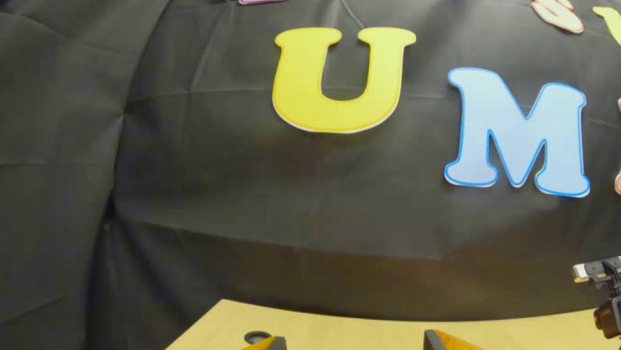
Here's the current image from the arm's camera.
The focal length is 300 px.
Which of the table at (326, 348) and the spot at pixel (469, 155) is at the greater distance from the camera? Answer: the spot at pixel (469, 155)
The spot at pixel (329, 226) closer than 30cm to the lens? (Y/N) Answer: N
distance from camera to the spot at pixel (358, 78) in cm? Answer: ~69.7cm
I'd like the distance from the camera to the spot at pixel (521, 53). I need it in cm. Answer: ~60.2cm
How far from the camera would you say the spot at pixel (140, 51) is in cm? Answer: ~85.0cm
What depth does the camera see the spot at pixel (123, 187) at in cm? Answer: ~77.3cm
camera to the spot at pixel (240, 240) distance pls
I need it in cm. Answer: ~67.8cm
